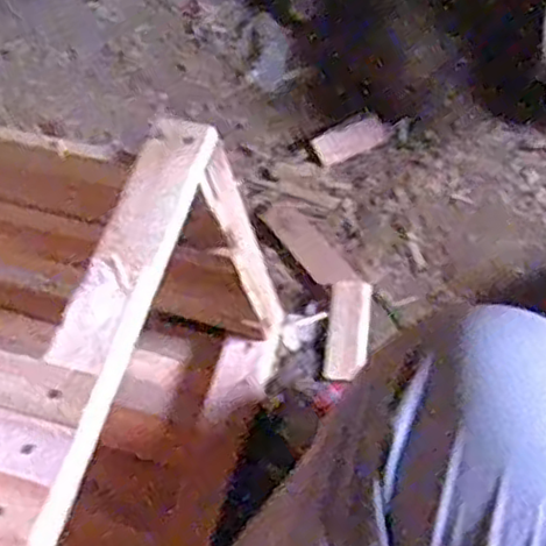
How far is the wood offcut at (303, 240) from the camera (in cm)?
80.7
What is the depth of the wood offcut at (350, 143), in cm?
86.9
